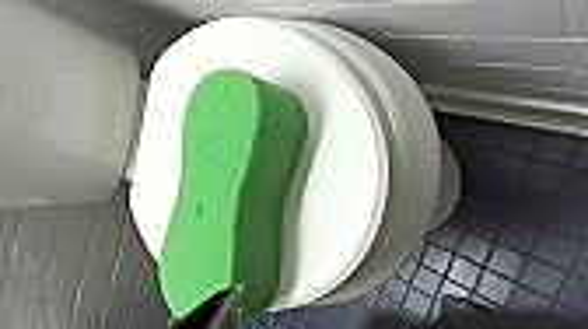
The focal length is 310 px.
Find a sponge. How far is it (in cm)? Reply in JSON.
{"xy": [243, 134], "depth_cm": 25.5}
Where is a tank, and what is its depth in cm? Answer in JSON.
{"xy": [68, 71], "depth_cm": 53.7}
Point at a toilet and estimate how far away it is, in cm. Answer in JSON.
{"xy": [376, 190], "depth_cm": 23.4}
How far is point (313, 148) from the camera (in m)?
0.277
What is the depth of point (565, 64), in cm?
31.0
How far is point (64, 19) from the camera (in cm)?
55.6
